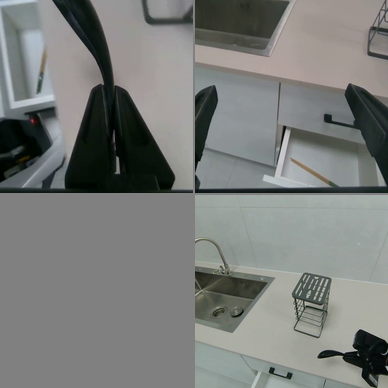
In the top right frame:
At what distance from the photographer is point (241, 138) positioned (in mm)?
691

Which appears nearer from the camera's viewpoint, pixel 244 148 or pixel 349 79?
pixel 349 79

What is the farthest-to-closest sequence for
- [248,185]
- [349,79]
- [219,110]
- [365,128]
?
[248,185] → [219,110] → [349,79] → [365,128]

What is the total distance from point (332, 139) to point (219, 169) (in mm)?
588

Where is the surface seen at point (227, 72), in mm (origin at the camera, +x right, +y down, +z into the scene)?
(-145, -55, 378)

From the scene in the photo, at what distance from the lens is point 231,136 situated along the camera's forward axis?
0.689m

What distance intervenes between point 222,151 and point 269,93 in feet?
1.883

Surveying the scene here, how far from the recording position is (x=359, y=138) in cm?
54.2

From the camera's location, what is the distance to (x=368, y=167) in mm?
643

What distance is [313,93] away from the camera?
41.0cm

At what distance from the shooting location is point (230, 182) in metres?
0.828

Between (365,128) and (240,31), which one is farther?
(240,31)

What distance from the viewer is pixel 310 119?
19.98 inches

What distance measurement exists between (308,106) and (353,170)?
408 mm

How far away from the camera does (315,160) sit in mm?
688

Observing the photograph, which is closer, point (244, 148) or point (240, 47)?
point (240, 47)

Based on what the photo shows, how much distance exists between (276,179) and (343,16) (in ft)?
1.822

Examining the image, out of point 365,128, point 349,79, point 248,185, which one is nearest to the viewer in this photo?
point 365,128

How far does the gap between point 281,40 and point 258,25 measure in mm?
326

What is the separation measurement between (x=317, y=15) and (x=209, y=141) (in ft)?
2.305

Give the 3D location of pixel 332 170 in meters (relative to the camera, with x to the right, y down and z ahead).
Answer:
(0.151, 0.281, 0.680)

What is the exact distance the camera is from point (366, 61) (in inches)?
17.50

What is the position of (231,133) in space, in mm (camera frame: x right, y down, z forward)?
(-242, 150, 674)
